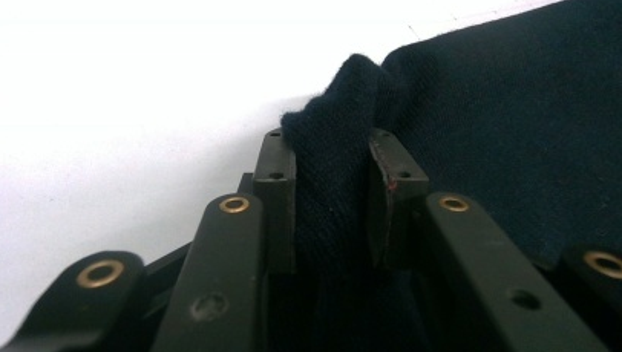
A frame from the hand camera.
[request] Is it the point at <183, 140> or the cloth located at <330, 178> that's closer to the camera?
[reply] The cloth located at <330, 178> is nearer.
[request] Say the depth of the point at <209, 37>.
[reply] Around 13.3 centimeters.
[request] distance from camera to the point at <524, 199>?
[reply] It's about 10.7 centimeters away.
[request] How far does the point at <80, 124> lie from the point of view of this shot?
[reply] I'd estimate 10.6 centimeters.
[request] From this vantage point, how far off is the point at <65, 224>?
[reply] 9.1 centimeters or so.
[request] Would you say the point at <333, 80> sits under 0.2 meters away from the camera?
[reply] yes
